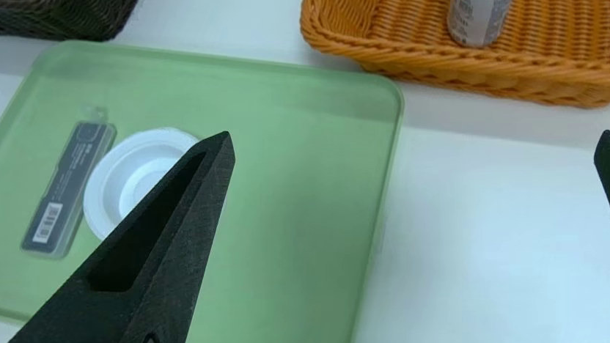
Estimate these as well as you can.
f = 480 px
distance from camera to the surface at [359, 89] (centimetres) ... 43.8
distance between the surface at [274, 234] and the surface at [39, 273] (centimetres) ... 19.9
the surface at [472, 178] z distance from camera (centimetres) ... 37.8
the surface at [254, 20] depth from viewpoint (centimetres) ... 50.8
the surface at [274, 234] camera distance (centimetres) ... 39.5
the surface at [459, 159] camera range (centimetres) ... 38.8
